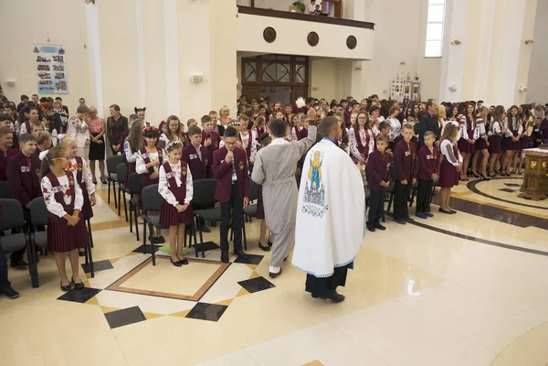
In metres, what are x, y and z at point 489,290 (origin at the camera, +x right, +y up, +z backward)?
(2.37, -1.18, -4.78)

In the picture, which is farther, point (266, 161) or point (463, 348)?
point (266, 161)

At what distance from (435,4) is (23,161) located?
22290mm

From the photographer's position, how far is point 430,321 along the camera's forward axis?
13.4 feet

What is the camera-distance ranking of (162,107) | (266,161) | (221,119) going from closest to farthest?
(266,161) < (221,119) < (162,107)

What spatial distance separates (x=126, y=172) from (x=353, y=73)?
15283 millimetres

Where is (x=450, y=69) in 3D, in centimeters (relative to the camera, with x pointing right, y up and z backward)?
(591, 377, -1450)

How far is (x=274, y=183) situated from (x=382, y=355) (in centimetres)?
212

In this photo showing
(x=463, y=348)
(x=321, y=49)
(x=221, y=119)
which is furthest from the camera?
(x=321, y=49)

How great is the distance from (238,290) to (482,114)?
352 inches

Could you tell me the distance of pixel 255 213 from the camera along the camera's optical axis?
5.77 meters

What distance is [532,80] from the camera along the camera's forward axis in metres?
21.5

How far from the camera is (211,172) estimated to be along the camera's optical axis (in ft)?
21.7

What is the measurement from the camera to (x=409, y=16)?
22406 millimetres

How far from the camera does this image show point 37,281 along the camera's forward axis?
4.74 m

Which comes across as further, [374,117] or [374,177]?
[374,117]

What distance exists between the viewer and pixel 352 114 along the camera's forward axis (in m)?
9.10

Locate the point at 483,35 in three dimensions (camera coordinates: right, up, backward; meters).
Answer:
(7.00, 4.93, -14.48)

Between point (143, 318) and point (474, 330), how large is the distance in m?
3.06

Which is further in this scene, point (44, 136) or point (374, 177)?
point (374, 177)

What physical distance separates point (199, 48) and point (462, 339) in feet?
24.1

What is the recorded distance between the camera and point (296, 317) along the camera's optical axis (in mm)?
4145

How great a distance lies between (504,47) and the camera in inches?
581
